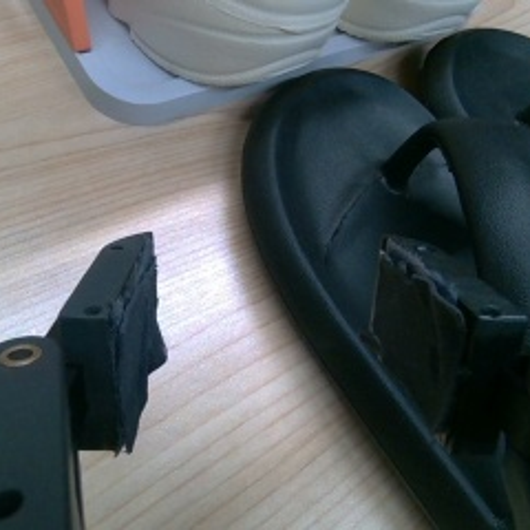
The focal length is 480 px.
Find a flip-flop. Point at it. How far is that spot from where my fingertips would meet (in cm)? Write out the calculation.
Where the fingertips would meet: at (261, 273), depth ≈ 11.2 cm
Flip-flop: at (336, 160), depth ≈ 19.0 cm
Forward = object depth − fingertip depth = 19.0 − 11.2 = 7.8 cm
Right of the fingertips ≈ 3.7 cm
Down from the fingertips ≈ -4.4 cm
Distance = √(forward² + right² + down²) = √(7.8² + 3.7² + (-4.4)²) = 9.7 cm
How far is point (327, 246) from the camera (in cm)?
17.3
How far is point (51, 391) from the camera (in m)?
0.063
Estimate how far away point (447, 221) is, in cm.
19.3
